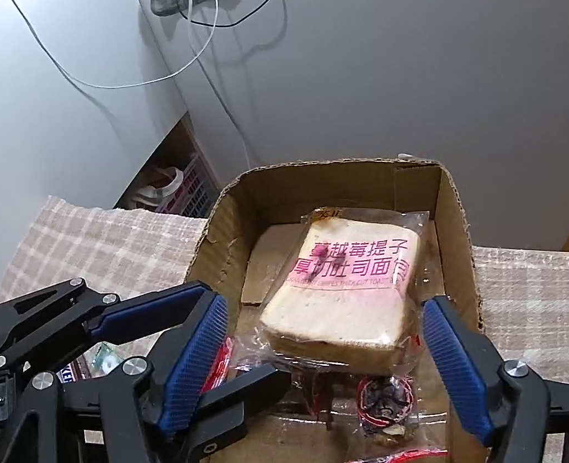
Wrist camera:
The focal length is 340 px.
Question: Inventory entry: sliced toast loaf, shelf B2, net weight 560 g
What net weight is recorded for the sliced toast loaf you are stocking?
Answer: The recorded net weight is 560 g.

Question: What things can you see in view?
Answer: I can see a cardboard box, a packaged loaf of bread with pink writing, some red-and-clear packets, a checked cloth, cables and my gripper fingers.

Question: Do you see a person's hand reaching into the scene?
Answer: No, there is no person's hand in view.

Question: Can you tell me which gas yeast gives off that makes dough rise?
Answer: Carbon dioxide

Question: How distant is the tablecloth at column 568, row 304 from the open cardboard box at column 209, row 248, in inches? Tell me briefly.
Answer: I'd say 10.4 inches.

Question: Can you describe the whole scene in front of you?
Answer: My black gripper with blue pads is positioned over a surface covered with a pale cloth, where packaged goods are gathered. Plain grey panels stand behind, with thin cables hanging in front of them.

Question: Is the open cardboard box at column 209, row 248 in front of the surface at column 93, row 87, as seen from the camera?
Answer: yes

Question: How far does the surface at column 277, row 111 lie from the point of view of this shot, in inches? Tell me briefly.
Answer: Approximately 26.3 inches.

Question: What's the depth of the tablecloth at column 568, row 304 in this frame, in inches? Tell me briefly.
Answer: Estimated at 7.1 inches.

